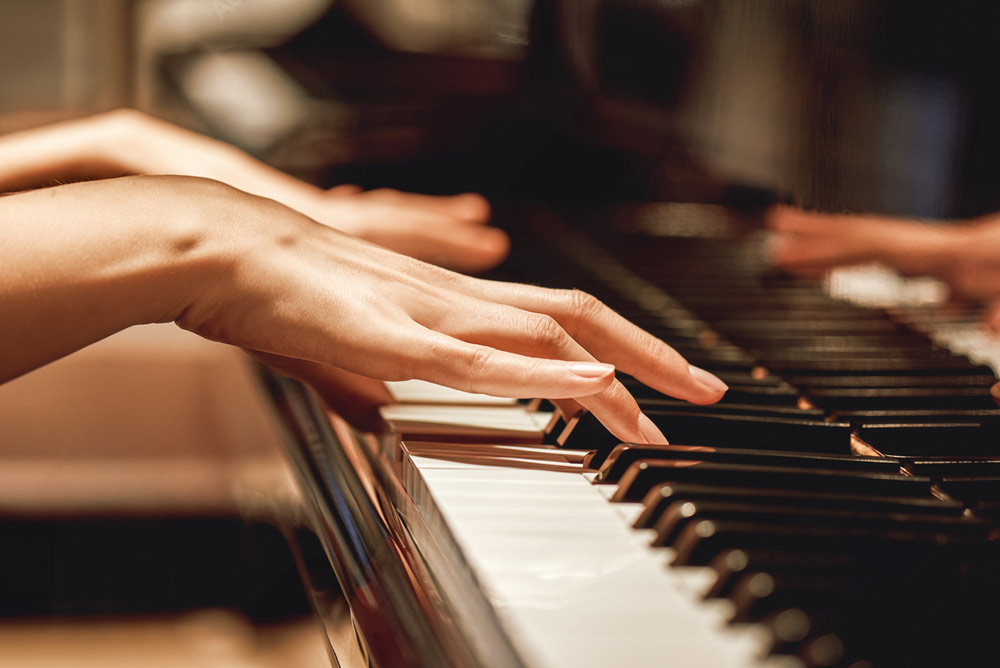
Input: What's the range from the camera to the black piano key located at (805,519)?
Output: About 14.5 inches.
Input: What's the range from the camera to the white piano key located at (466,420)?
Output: About 18.1 inches.
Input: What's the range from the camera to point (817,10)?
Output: About 23.4 inches.
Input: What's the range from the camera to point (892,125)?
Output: About 22.9 inches.
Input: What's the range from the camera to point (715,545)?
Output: About 13.9 inches.
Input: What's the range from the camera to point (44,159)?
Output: About 24.8 inches.
